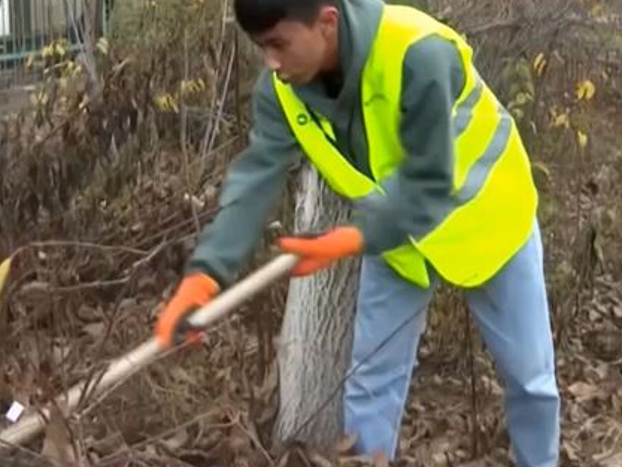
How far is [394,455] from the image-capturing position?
2.88m

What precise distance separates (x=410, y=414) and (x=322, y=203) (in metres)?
1.03

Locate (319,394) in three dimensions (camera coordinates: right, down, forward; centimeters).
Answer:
(2, 42, 301)

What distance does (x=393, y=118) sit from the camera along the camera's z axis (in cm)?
215

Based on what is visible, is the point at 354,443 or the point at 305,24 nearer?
the point at 305,24

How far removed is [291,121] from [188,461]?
3.52ft

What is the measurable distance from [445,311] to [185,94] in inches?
59.4

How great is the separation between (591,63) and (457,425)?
2.01 metres

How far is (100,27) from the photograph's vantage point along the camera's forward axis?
5824mm

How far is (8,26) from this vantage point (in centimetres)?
764

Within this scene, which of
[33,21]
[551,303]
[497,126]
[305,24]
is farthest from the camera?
[33,21]

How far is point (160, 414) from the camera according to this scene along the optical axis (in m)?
3.21

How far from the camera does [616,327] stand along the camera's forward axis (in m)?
4.37

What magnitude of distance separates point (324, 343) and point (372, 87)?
1031 mm

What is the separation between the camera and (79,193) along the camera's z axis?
424cm

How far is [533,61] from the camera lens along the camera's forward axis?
13.0 ft

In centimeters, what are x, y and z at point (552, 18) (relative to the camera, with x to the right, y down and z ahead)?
(81, -72, 383)

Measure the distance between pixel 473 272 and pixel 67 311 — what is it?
1.51m

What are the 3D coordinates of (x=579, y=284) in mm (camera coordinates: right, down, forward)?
(970, 182, 4184)

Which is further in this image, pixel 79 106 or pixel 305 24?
pixel 79 106

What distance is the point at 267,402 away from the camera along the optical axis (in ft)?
10.4

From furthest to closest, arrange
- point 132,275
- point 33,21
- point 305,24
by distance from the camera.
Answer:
point 33,21, point 132,275, point 305,24

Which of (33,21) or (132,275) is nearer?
(132,275)
